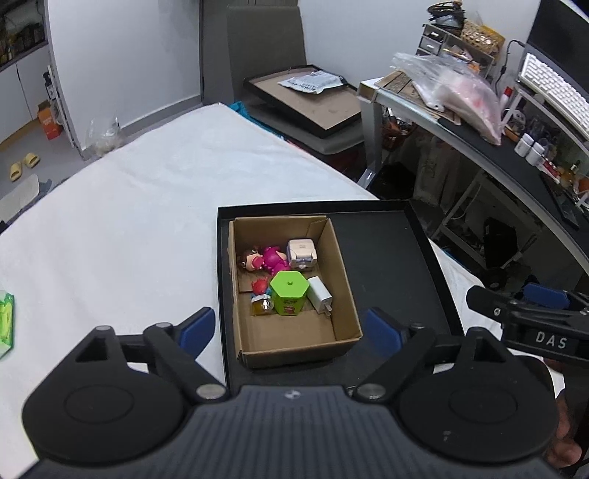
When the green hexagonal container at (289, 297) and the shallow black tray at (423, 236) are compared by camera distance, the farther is the shallow black tray.
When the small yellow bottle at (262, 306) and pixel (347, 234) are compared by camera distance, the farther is pixel (347, 234).
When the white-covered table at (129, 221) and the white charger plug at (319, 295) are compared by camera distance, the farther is the white-covered table.
